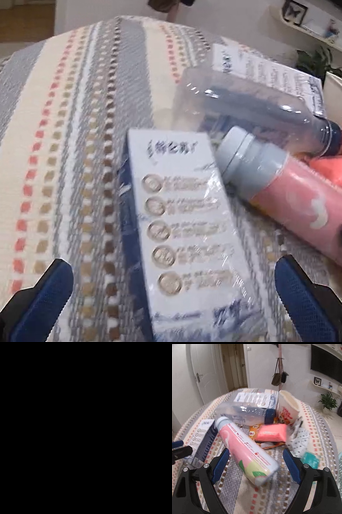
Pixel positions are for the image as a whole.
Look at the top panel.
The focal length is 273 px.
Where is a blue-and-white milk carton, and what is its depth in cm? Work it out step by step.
Location: (189, 239)
Opposite edges: (125, 254), (234, 221)
Size in pixels = √((234 − 125)² + (254 − 221)²) = 114 px
Actual size ≈ 6.0 cm
Depth = focal length × actual size ÷ size in pixels = 273 × 6.0 ÷ 114 = 14.4 cm
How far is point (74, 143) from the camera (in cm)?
19.4
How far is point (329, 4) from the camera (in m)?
1.423
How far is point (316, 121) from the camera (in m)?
0.215
